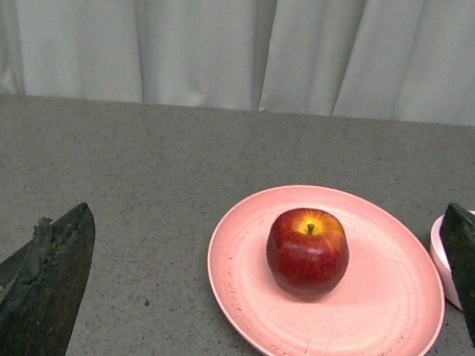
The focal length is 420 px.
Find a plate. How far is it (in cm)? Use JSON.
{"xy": [377, 323], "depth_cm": 38.2}
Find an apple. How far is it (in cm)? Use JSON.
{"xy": [307, 248], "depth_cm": 36.3}
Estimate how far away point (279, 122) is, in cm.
69.7
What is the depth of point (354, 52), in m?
0.64
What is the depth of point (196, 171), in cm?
57.0
